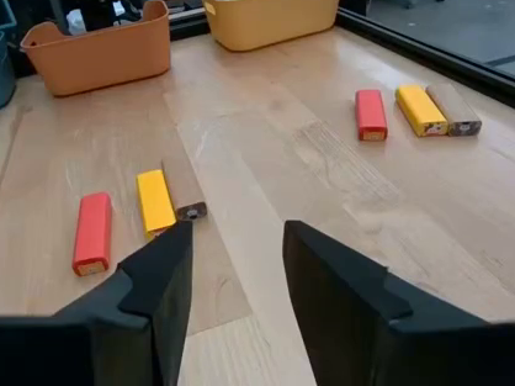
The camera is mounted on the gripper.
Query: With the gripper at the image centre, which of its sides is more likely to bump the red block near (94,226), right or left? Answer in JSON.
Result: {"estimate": "left"}
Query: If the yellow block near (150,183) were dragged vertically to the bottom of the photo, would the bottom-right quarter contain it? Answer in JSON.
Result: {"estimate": "no"}
